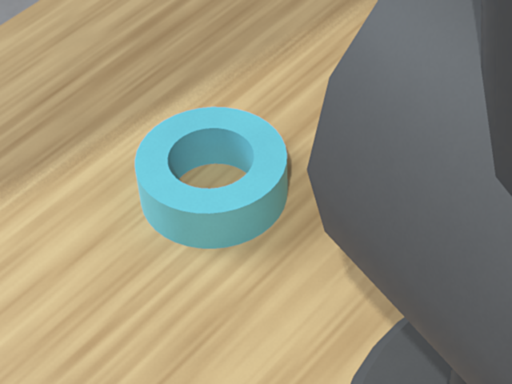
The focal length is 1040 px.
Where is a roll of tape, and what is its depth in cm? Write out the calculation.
Pixel: (214, 207)
Opposite edges: (136, 179), (287, 176)
Size in pixels = sqrt((287 - 136)**2 + (179 - 176)**2) = 151 px
Real size ~ 5.4 cm
Depth = focal length * real size / size in pixels = 1040 * 5.4 / 151 = 37.2 cm
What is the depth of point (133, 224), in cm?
38.5
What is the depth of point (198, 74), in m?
0.44
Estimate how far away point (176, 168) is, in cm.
39.5
